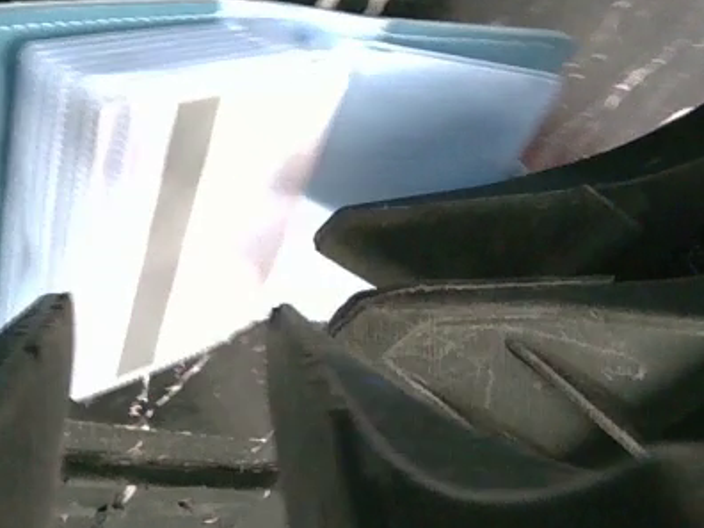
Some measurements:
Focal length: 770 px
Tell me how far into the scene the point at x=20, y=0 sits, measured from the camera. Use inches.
5.4 inches

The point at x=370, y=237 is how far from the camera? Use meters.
0.201 meters

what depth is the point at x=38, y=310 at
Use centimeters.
12.8 centimeters

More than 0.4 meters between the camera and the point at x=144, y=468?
No

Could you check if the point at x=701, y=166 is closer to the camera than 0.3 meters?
Yes

